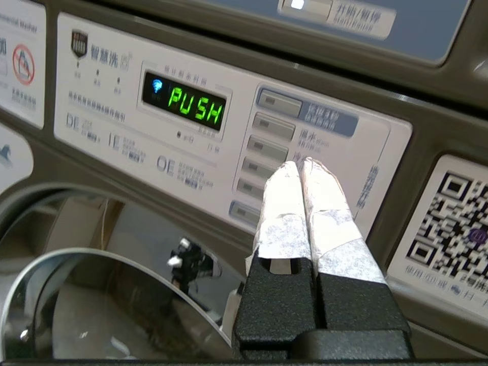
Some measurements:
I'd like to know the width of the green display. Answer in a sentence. That'd be about 0.9 inches.
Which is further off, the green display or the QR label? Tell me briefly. The green display, I'd say.
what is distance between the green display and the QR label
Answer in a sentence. That's roughly 7.9 inches.
